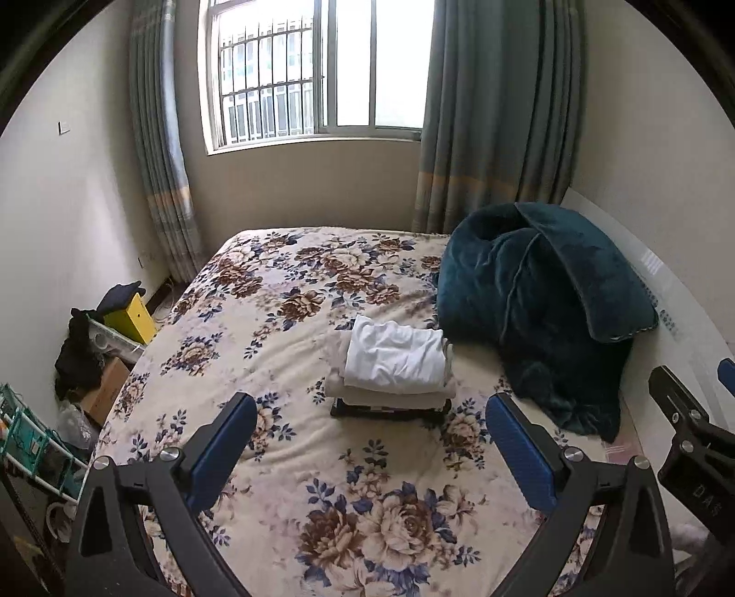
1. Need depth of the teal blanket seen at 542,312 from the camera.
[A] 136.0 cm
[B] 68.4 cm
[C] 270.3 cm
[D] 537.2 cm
B
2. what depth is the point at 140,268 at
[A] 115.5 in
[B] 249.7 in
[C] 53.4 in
C
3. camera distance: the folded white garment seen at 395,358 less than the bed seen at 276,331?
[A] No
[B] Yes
B
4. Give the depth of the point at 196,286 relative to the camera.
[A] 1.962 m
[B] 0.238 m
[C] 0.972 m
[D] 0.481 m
C
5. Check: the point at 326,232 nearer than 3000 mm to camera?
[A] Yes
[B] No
A
